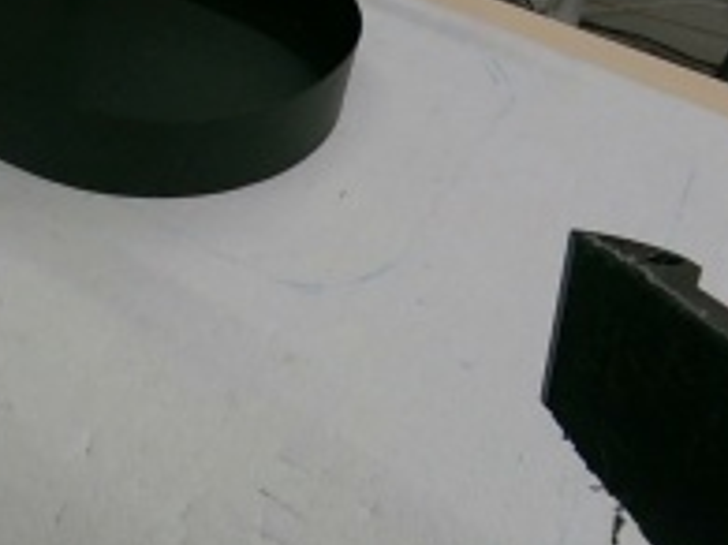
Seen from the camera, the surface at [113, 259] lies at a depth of 23.1 centimeters.
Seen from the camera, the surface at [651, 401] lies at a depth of 9.7 centimeters.
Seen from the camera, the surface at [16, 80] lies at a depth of 28.5 centimeters.
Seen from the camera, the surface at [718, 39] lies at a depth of 209.0 centimeters.
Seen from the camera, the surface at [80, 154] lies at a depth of 24.3 centimeters.
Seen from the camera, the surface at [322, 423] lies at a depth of 20.7 centimeters.
